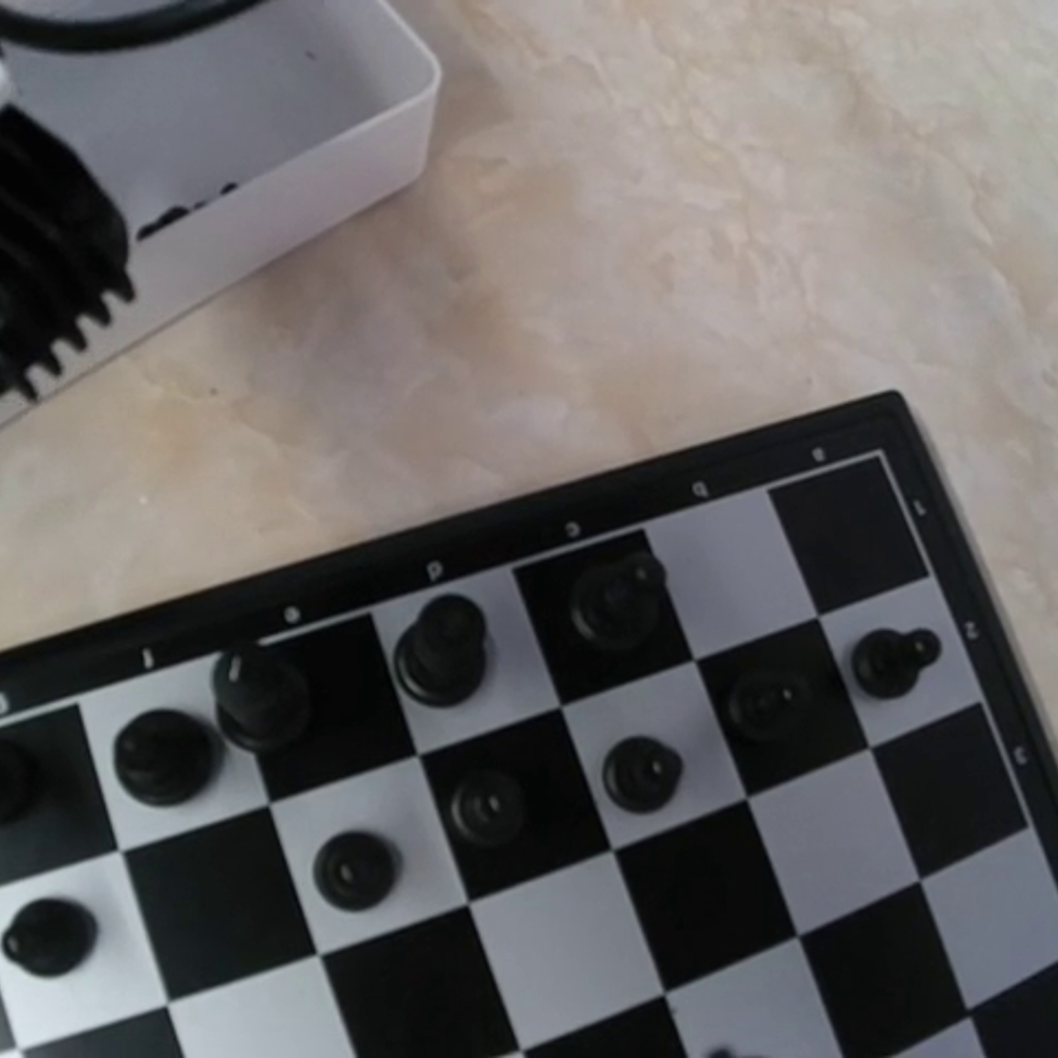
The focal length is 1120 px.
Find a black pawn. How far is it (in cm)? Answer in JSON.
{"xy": [887, 660], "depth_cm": 24.5}
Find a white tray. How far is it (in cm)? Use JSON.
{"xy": [298, 104], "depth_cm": 28.4}
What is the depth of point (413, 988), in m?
0.213
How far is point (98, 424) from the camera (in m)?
0.253
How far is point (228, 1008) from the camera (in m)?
0.207
